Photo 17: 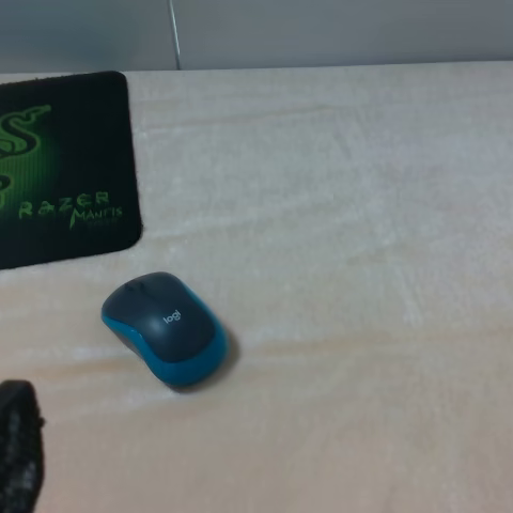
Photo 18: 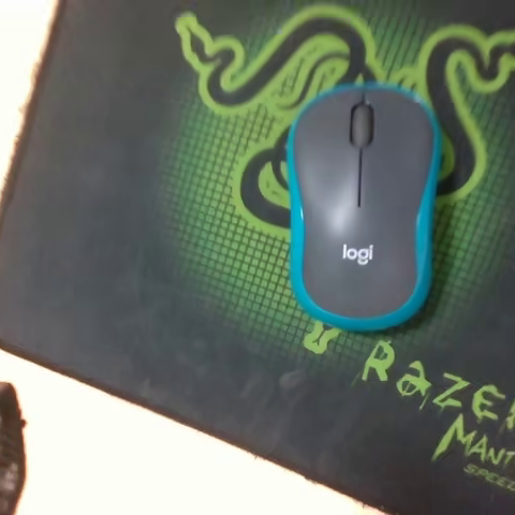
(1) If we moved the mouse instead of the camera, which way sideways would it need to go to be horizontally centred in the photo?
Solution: left
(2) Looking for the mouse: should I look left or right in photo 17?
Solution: left
